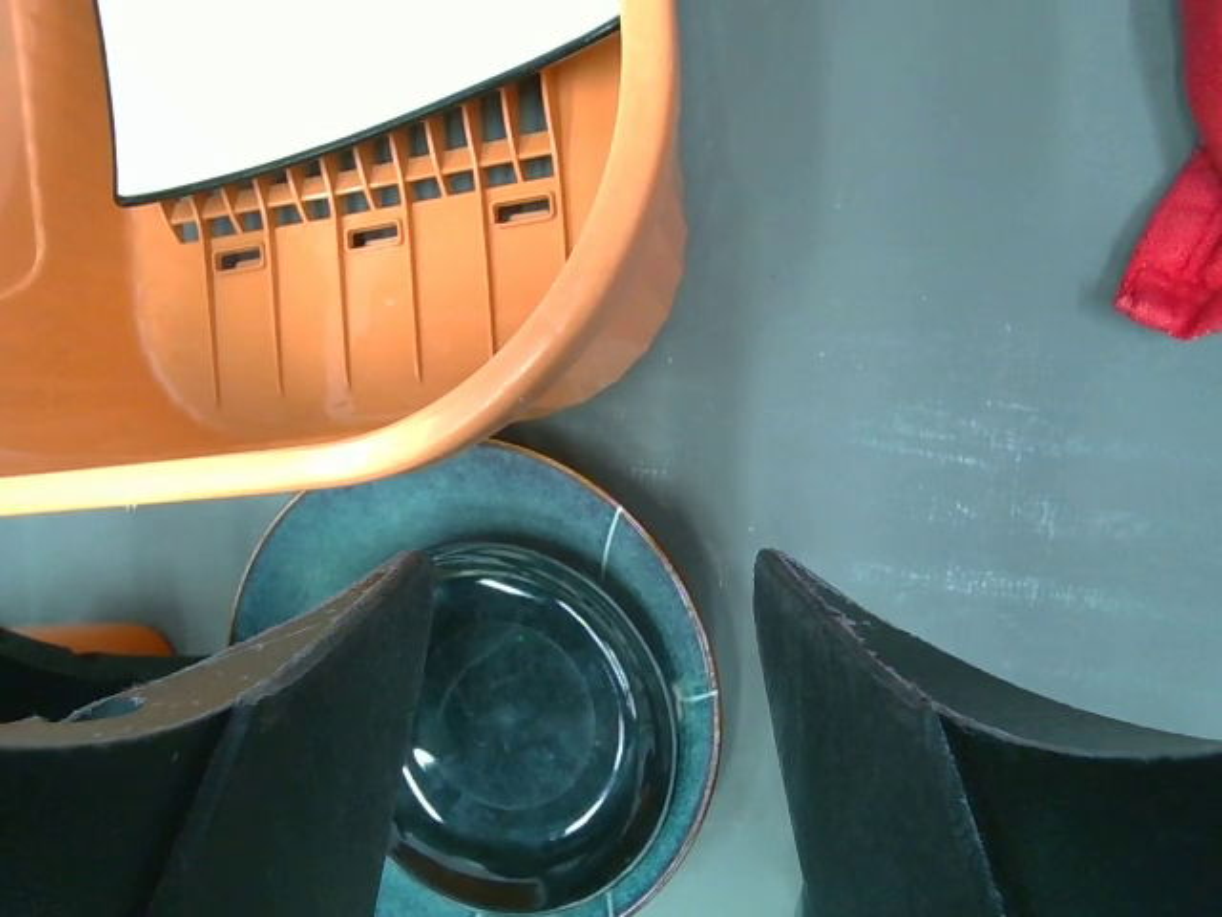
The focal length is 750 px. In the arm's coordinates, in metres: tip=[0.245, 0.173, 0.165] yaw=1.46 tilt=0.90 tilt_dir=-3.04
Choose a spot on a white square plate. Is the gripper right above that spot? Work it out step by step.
White square plate: pixel (287, 77)
Going straight down, the gripper lands at: (694, 516)
Gap right in the picture ~ -0.145 m
Gap up in the picture ~ 0.165 m
Picture right, in the arm's axes = (cos(yaw), sin(yaw)) = (cos(1.46), sin(1.46)) = (0.111, 0.994)
Picture up, in the arm's axes = (-sin(yaw), cos(yaw)) = (-0.994, 0.111)
Move = gap right * picture right + gap up * picture up = -0.145 * (0.111, 0.994) + 0.165 * (-0.994, 0.111) = (-0.180, -0.126) m
Target = tip + move = (0.245, 0.173) + (-0.180, -0.126) = (0.065, 0.047) m
Length of the move = sqrt((-0.180)**2 + (-0.126)**2) = 0.220 m
Lined up (within 0.02 m)? 0.220 >= 0.02, so no
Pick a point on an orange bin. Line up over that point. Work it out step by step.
Orange bin: pixel (287, 363)
Going straight down, the gripper lands at: (694, 516)
Gap right in the picture ~ -0.167 m
Gap up in the picture ~ 0.062 m
Picture right, in the arm's axes = (cos(yaw), sin(yaw)) = (cos(1.46), sin(1.46)) = (0.111, 0.994)
Picture up, in the arm's axes = (-sin(yaw), cos(yaw)) = (-0.994, 0.111)
Move = gap right * picture right + gap up * picture up = -0.167 * (0.111, 0.994) + 0.062 * (-0.994, 0.111) = (-0.080, -0.159) m
Target = tip + move = (0.245, 0.173) + (-0.080, -0.159) = (0.165, 0.014) m
Length of the move = sqrt((-0.080)**2 + (-0.159)**2) = 0.178 m
Already lined up (within 0.02 m)? 0.178 >= 0.02, so no
